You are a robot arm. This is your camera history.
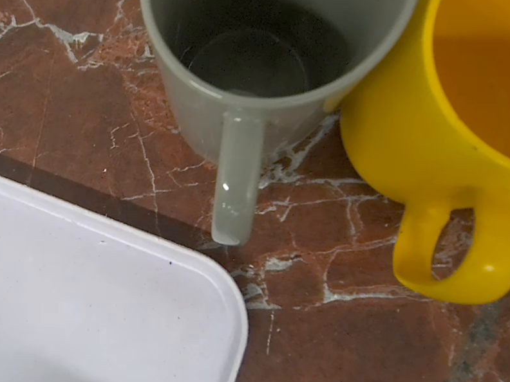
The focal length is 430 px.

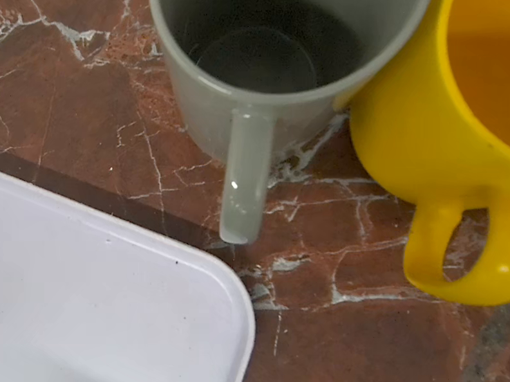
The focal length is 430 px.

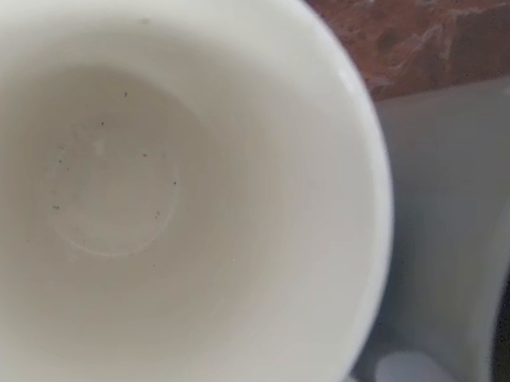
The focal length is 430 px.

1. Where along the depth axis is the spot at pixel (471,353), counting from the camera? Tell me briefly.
7.3 centimeters from the camera.
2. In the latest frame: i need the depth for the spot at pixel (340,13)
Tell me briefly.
Approximately 18.8 centimeters.
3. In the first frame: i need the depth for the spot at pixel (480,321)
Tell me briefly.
About 25.2 centimeters from the camera.
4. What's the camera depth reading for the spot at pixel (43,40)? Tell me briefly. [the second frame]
Somewhere near 24.4 centimeters.
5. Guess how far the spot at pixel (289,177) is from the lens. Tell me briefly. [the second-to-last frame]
It's roughly 24.9 centimeters from the lens.
